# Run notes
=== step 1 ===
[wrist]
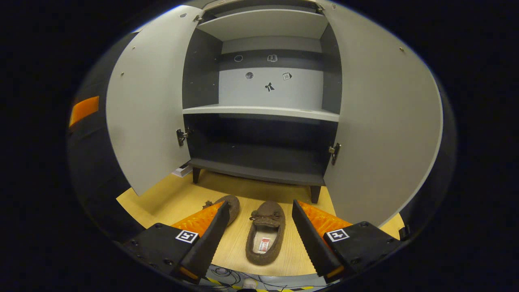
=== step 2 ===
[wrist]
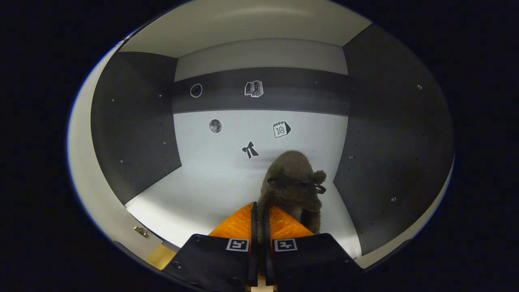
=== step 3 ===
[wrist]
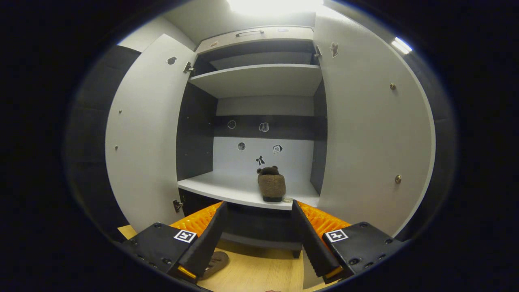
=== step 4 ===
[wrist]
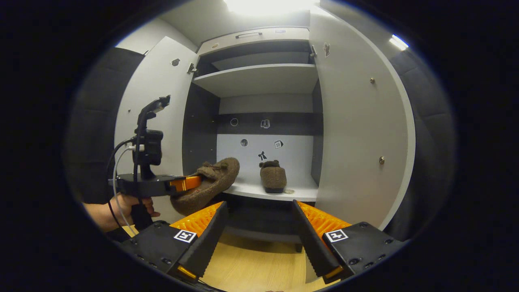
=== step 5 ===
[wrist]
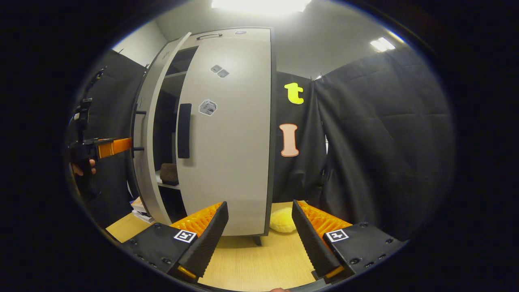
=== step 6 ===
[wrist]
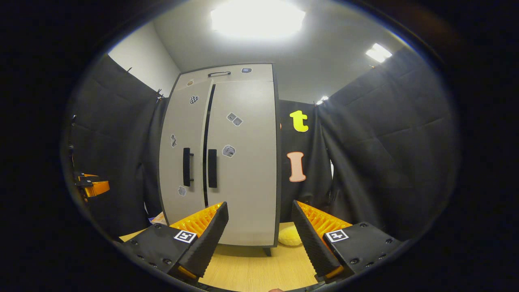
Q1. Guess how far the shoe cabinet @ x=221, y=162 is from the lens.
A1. 39.8 centimeters

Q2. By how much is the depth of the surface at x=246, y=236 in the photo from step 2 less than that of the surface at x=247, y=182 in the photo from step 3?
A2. 42.8 centimeters

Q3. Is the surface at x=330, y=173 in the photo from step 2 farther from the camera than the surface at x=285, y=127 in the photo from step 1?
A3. no

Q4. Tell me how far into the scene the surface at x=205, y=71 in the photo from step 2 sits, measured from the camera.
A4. 26.6 centimeters

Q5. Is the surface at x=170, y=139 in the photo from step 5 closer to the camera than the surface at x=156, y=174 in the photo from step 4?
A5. no

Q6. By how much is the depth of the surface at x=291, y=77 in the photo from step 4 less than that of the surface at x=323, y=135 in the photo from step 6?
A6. 83.7 centimeters

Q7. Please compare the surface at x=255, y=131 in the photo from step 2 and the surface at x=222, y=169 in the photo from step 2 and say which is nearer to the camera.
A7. the surface at x=255, y=131 in the photo from step 2

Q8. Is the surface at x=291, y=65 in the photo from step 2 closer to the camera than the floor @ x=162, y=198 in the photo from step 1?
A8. yes

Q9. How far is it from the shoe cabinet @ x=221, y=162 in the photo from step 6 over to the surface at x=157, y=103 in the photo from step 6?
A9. 118.7 centimeters

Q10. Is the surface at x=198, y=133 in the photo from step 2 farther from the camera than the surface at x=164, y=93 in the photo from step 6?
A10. no

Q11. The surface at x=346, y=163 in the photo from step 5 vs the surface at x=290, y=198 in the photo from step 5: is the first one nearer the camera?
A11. yes

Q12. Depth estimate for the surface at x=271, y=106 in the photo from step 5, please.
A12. 30.9 centimeters

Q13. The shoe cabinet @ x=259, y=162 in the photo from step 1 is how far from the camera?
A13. 42.8 centimeters

